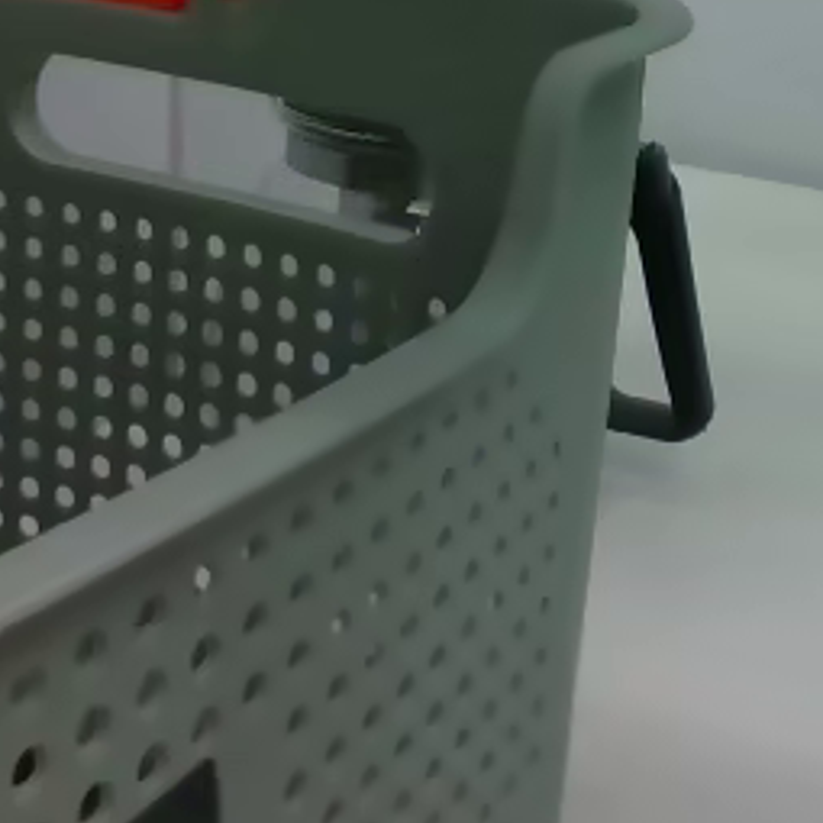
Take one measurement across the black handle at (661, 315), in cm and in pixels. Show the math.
Actual size ≈ 9.3 cm
Edges: (661, 150), (661, 440)
Size in the image = 440 − 150 = 290 px
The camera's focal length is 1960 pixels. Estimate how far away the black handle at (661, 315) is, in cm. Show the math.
Distance = focal length × actual size / size in the image = 1960 × 9.3 / 290 = 62.9 cm
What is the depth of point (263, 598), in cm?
26.3
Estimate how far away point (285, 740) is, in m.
0.28
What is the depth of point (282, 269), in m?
0.43
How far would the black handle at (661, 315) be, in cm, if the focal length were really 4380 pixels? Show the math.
Distance = focal length × actual size / size in the image = 4380 × 9.3 / 290 = 140.5 cm
